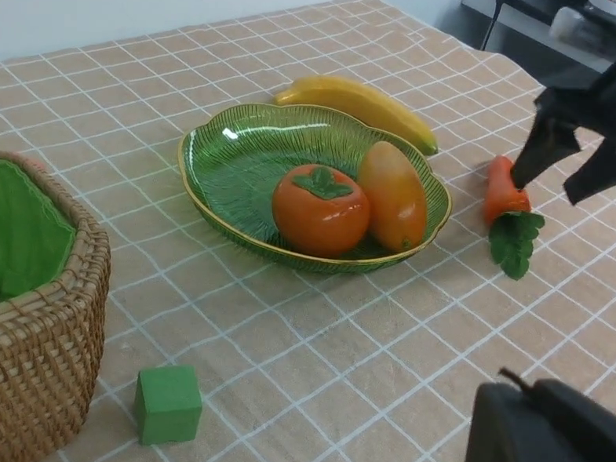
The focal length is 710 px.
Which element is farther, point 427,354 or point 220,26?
point 220,26

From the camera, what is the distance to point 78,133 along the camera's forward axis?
708 mm

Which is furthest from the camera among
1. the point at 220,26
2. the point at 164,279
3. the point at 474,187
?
the point at 220,26

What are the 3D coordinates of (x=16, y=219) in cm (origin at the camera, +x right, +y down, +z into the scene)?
(-18.4, -0.8, 43.5)

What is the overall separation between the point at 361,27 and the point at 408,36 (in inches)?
2.99

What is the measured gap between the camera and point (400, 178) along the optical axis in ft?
2.05

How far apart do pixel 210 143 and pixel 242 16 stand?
1.384ft

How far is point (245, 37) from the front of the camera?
39.17 inches

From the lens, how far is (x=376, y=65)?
3.352 feet

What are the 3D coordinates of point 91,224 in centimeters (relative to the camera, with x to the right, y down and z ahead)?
(-12.5, -0.4, 40.2)

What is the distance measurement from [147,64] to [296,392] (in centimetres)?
51.5

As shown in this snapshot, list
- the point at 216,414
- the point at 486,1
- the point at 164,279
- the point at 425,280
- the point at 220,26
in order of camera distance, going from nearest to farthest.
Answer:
1. the point at 216,414
2. the point at 164,279
3. the point at 425,280
4. the point at 220,26
5. the point at 486,1

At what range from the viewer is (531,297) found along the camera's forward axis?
0.67 meters

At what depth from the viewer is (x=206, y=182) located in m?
0.67

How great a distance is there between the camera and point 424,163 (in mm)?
686

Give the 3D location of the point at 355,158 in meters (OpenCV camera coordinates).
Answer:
(0.048, -0.074, 0.734)

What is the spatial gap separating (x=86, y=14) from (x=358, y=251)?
0.47 m

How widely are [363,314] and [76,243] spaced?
0.28m

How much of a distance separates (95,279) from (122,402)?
4.77 inches

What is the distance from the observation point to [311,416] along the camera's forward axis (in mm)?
493

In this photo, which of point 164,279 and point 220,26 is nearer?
point 164,279

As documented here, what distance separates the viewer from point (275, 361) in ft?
1.72

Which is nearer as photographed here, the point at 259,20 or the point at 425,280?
the point at 425,280
